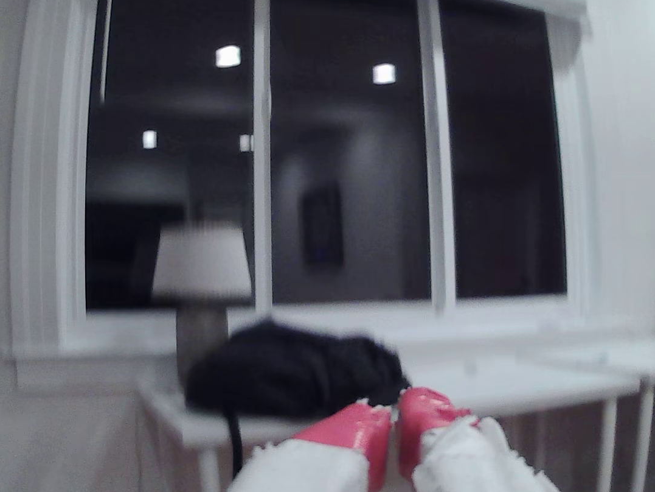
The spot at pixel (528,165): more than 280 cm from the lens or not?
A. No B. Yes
A
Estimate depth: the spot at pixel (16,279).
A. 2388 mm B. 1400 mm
B
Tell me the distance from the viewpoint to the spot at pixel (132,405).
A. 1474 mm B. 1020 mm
A
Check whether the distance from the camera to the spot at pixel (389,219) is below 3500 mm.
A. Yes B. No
A
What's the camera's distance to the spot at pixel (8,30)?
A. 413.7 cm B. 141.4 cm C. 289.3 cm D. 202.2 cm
B
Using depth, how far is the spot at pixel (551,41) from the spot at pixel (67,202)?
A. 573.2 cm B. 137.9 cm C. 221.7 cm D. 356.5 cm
B
